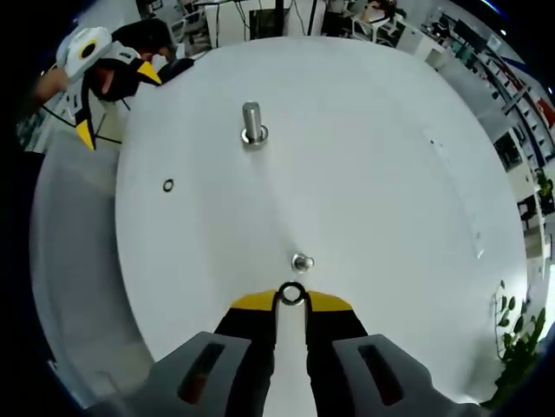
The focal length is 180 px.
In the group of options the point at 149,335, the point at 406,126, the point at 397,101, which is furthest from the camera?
the point at 397,101

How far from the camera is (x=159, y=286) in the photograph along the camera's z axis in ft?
0.58

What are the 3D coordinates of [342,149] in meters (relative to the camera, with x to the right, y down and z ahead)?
(0.082, -0.088, 0.237)

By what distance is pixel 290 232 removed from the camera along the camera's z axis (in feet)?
0.66

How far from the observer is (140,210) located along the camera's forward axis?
7.91 inches

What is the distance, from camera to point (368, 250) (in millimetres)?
199

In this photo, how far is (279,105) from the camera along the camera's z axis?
0.26 metres

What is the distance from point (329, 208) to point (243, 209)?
0.10 metres

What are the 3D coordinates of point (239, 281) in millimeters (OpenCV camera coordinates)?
(-47, 73, 185)

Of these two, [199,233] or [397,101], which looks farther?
[397,101]

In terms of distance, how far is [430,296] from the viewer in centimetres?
18.2

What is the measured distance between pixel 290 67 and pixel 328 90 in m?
0.11

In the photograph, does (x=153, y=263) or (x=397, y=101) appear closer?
(x=153, y=263)

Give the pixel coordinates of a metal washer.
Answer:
[291,285]

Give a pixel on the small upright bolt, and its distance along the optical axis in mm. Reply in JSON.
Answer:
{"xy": [301, 261], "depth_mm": 193}

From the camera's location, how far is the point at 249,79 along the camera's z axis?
27.9 cm

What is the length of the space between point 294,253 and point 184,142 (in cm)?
22.2

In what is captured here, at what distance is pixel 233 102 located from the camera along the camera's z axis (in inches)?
10.17

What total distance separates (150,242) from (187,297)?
0.282ft
